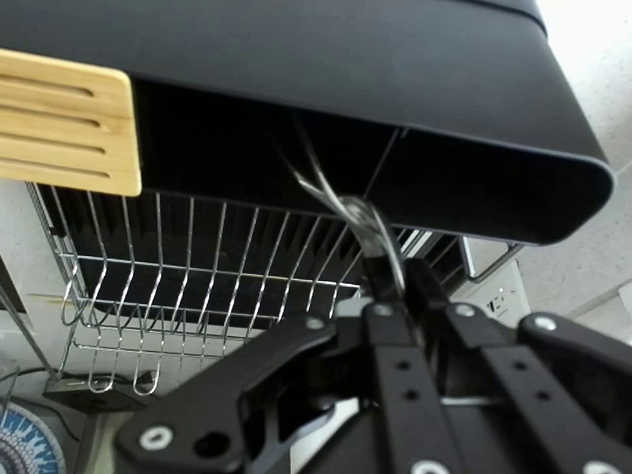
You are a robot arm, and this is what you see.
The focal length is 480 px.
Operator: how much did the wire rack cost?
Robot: the photo doesn't show a price, so i can't tell.
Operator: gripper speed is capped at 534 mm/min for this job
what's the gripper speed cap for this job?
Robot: it's capped at 534 mm/min.
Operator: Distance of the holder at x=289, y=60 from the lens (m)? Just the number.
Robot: 0.174
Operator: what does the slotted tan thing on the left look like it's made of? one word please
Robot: wood
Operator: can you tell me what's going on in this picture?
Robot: a black gripper is holding something shiny and metallic at the opening of a black holder, with a slotted spatula-like piece on the left and a wire rack behind.
